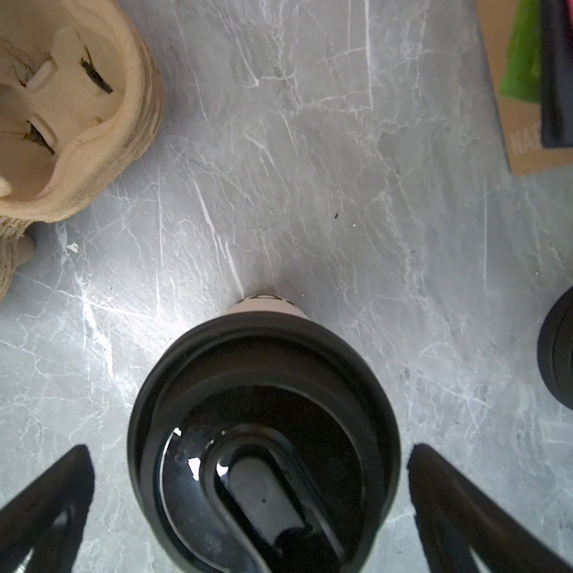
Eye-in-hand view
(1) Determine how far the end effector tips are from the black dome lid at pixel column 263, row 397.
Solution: Estimated at 21mm.
